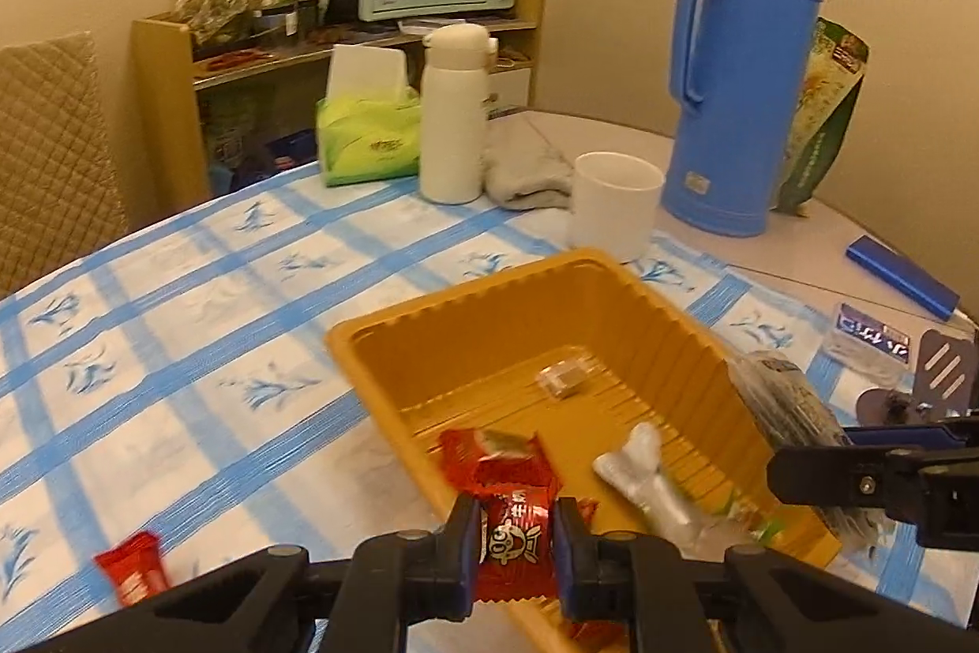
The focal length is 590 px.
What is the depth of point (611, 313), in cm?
42.3
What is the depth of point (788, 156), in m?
0.644
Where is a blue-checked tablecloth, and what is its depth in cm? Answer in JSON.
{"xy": [140, 356], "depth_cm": 39.6}
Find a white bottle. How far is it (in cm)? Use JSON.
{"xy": [453, 113], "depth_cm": 54.4}
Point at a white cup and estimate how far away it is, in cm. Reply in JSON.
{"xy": [613, 204], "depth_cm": 49.5}
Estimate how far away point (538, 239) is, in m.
0.564
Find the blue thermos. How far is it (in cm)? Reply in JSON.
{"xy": [744, 80], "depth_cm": 51.7}
